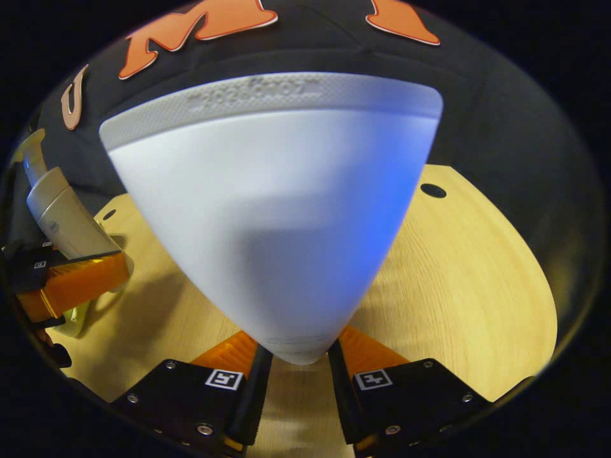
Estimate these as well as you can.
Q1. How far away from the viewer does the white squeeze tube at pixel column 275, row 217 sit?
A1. 4.4 centimeters.

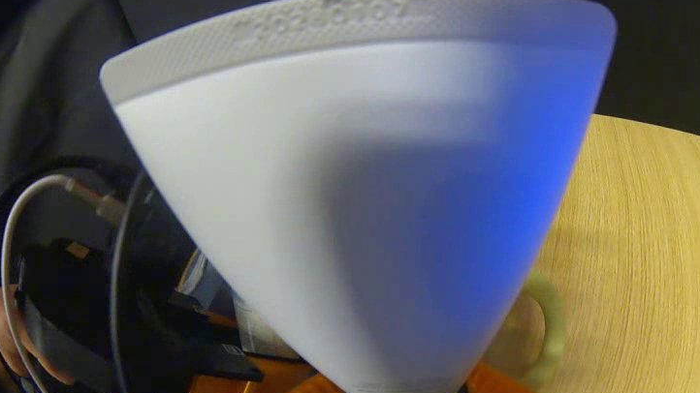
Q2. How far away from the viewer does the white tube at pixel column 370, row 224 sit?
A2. 4.5 centimeters.

